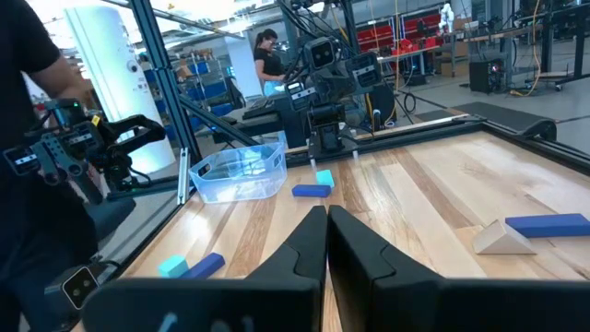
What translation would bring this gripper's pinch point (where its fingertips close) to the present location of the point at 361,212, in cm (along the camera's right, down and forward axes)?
(9.0, 5.3, 37.8)

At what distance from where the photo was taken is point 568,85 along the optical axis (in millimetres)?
3787

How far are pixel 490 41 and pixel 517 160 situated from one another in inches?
179.64

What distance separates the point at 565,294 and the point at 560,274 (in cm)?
35.3

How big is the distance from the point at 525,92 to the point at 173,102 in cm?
448.1

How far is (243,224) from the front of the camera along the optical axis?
53.8 cm

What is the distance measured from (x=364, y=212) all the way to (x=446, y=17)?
4688mm

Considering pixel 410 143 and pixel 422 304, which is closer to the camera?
pixel 422 304

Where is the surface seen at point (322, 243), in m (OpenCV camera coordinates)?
(0.006, 0.019, 0.076)

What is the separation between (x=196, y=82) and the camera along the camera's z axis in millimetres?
4260

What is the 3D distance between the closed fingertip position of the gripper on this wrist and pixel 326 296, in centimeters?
25.8

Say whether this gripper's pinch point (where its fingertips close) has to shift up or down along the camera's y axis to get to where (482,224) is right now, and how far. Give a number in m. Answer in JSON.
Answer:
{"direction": "down", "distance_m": 0.055}

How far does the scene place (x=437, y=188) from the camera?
0.507 meters

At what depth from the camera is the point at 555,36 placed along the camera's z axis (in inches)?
146.08

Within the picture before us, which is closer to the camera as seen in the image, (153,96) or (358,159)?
(358,159)

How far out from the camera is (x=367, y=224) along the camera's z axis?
45.1 cm

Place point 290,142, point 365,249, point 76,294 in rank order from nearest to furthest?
point 365,249 → point 76,294 → point 290,142

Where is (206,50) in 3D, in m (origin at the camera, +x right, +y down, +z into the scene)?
(-1.326, -1.672, 4.254)

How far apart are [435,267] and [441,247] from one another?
0.039m

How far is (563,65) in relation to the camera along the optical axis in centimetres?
395.7

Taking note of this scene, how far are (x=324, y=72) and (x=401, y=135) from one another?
0.317m

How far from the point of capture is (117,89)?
389.1 cm

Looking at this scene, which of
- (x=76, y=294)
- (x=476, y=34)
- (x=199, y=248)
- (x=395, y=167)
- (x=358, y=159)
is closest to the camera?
(x=76, y=294)

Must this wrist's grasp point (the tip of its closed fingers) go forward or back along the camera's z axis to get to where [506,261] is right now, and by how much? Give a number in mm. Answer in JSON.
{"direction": "forward", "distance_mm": 214}

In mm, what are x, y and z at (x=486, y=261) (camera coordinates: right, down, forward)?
(206, 103, 330)

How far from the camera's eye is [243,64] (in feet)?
14.204
